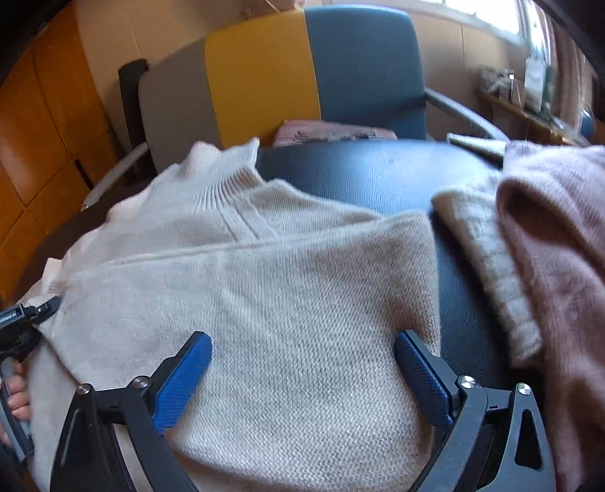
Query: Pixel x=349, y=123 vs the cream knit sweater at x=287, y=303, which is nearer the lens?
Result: The cream knit sweater at x=287, y=303
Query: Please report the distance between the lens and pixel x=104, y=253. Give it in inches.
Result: Approximately 7.9 inches
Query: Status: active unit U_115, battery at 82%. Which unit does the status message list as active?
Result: The active unit is U_115.
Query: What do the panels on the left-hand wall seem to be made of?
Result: Orange-brown wood
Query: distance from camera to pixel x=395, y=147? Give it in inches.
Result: Approximately 9.5 inches
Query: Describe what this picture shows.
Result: Black gripper jaws with blue pads are positioned at a light-coloured knit garment lying on a dark padded seat, with more knitwear to the right.
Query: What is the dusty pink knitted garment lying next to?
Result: It is next to a partly folded beige sweater.
